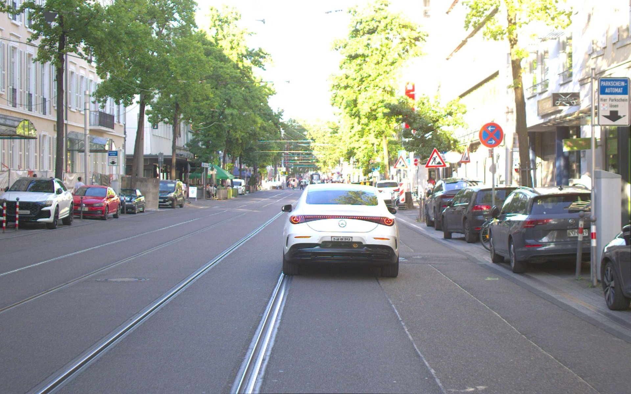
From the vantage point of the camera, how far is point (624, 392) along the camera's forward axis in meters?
8.35

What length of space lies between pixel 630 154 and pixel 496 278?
15.1 metres

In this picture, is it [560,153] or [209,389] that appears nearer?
[209,389]

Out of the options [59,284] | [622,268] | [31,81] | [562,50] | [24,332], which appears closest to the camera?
[24,332]

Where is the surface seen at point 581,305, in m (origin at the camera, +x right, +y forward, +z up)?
(3.47, 14.59, -1.44)

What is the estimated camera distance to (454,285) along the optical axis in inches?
661

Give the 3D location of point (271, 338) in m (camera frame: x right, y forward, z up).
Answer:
(-0.41, 11.20, -1.44)

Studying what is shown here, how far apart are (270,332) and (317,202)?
19.3ft

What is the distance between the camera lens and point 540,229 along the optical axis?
60.5ft

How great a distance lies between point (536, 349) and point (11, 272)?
10894 millimetres

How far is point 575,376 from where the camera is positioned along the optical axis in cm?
900

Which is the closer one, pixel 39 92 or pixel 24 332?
pixel 24 332

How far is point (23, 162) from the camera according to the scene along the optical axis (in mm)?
54030

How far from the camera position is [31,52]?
179 feet

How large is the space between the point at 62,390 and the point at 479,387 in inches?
123

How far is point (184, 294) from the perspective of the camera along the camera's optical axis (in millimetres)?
15404

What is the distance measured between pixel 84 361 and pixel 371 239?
748cm

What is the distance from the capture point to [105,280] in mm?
17071

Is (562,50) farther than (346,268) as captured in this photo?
Yes

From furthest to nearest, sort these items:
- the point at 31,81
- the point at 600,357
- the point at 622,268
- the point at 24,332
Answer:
the point at 31,81, the point at 622,268, the point at 24,332, the point at 600,357

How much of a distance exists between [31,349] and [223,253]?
13.0 meters

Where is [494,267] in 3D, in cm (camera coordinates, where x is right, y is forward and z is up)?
(331, 2060, -136)

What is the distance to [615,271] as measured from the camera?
14.1 meters
